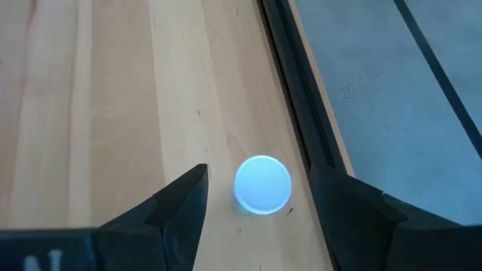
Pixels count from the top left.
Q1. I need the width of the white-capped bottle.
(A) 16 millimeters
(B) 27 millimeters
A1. (B) 27 millimeters

